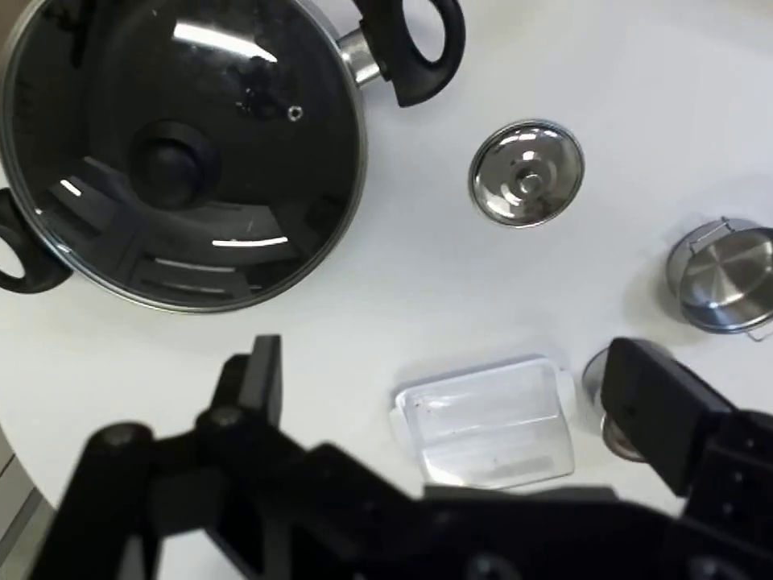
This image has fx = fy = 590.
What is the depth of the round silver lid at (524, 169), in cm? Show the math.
Physical size ~ 9.1 cm
Edge pixels: (499, 131), (555, 215)
Apparent size = sqrt((555 - 499)**2 + (215 - 131)**2) = 101 px
Distance = focal length * physical size / apparent size = 590 * 9.1 / 101 = 53.2 cm
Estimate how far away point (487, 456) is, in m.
0.63
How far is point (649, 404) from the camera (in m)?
0.14
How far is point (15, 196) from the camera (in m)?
0.42
